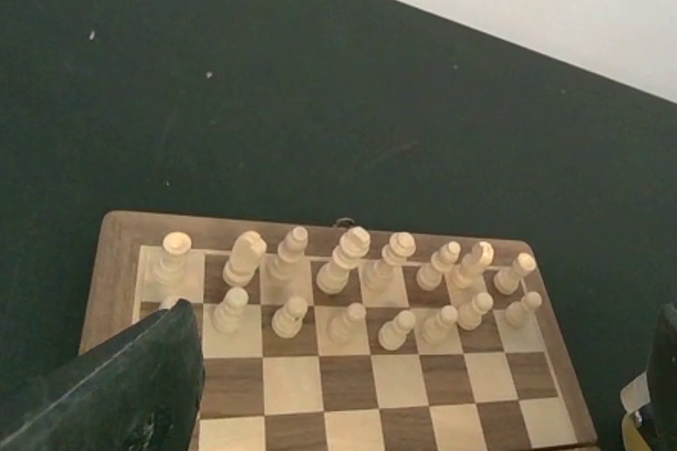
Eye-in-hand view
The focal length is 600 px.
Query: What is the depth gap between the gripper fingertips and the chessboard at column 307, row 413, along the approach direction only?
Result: 14.0 centimeters.
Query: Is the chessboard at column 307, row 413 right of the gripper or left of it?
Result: Left.
